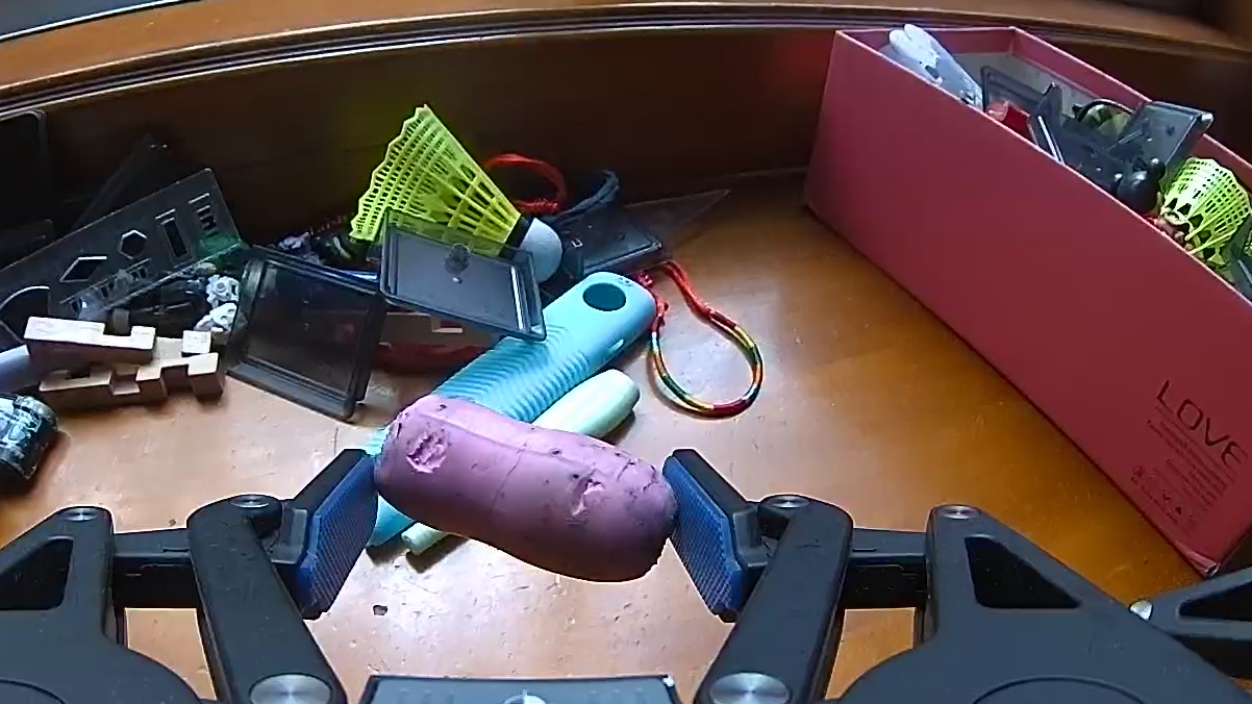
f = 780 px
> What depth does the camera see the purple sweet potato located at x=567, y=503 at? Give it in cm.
13.3
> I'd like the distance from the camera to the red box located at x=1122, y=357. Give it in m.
0.226
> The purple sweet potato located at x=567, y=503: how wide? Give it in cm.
2.4
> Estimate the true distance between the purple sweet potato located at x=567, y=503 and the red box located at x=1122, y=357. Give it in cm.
23.4
